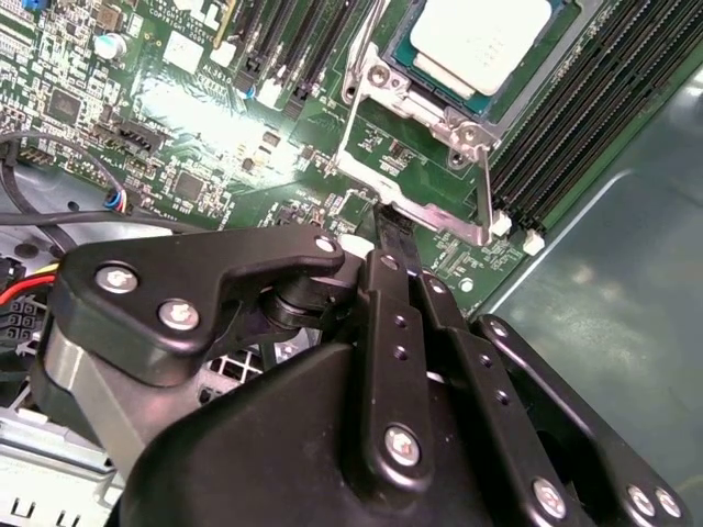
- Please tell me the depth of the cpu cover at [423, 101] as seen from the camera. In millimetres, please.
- Roughly 179 mm.
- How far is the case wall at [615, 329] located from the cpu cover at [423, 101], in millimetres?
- Just about 134 mm.
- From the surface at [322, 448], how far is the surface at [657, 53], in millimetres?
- approx 204 mm
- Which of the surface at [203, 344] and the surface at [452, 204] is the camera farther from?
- I think the surface at [452, 204].
